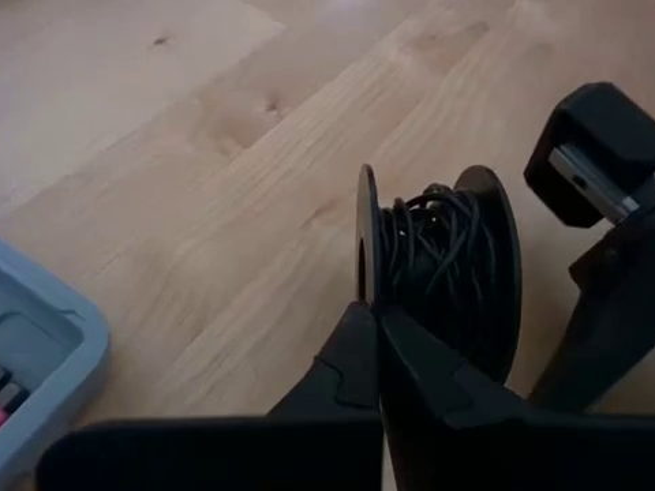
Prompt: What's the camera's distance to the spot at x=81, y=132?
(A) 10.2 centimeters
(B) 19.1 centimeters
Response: (B)

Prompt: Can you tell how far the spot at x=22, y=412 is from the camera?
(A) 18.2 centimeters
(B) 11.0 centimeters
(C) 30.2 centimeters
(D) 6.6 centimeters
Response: (B)

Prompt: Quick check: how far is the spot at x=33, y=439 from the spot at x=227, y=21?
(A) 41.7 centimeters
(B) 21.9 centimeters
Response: (B)

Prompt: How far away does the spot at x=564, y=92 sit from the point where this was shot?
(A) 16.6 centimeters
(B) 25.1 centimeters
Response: (B)

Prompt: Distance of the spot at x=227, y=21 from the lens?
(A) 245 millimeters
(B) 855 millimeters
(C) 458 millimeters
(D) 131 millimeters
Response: (A)

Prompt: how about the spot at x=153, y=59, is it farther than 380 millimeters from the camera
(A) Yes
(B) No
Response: (B)

